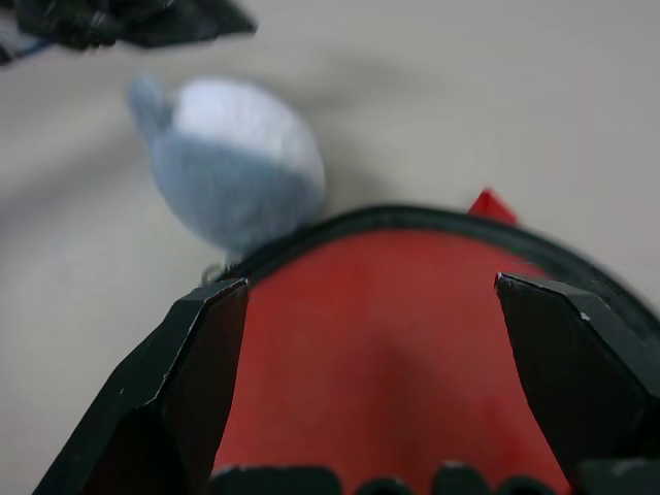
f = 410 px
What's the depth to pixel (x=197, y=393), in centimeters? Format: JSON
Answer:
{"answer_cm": 7}
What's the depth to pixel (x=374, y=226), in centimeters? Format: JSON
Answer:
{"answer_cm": 19}
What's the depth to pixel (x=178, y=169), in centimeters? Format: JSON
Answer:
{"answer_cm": 16}
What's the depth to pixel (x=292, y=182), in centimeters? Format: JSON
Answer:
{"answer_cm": 17}
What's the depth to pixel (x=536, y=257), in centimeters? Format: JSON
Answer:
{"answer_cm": 16}
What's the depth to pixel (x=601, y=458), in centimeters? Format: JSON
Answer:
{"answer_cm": 7}
